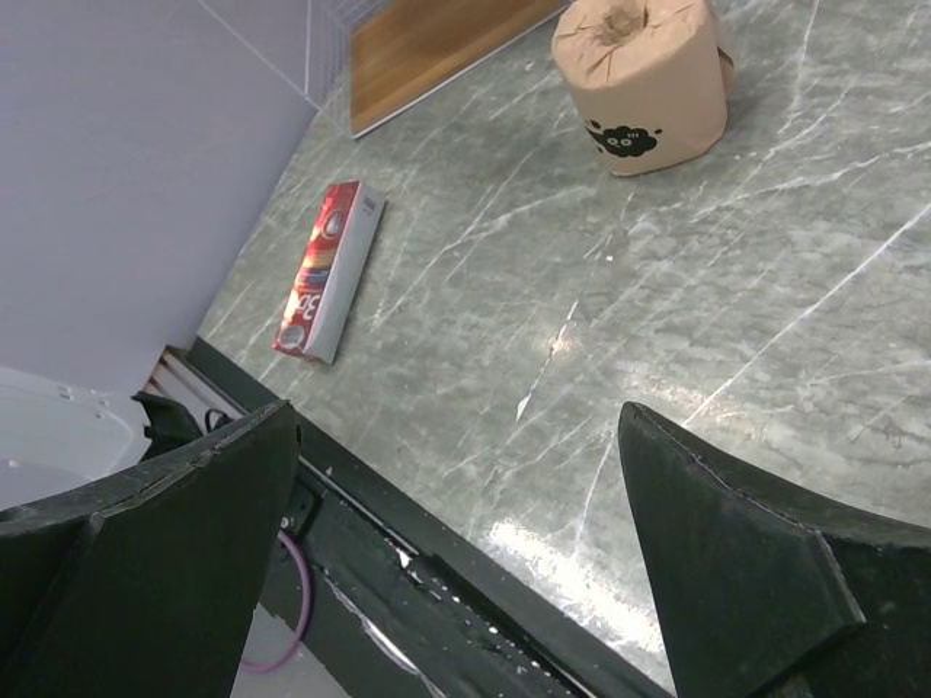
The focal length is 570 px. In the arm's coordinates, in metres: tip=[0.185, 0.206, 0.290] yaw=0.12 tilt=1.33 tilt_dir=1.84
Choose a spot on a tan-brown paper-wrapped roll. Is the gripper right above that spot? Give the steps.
Tan-brown paper-wrapped roll: at (645, 69)
Going straight down, the gripper lands at: (706, 522)
Offset right in the image ≈ 0.028 m (measured parallel to the ground, though from here the point appears left of the landing spot)
Offset up in the image ≈ 0.275 m
Image right, in the arm's axes = (cos(yaw), sin(yaw)) = (cos(0.12), sin(0.12)) = (0.993, 0.120)
Image up, in the arm's axes = (-sin(yaw), cos(yaw)) = (-0.120, 0.993)
Move = offset right × image right + offset up × image up = 0.028 × (0.993, 0.120) + 0.275 × (-0.120, 0.993) = (-0.005, 0.276) m
Target = tip + move = (0.185, 0.206) + (-0.005, 0.276) = (0.180, 0.482) m
Length of the move = √((-0.005)² + 0.276²) = 0.276 m
Lined up (within 0.02 m)? 0.276 ≥ 0.02, so no
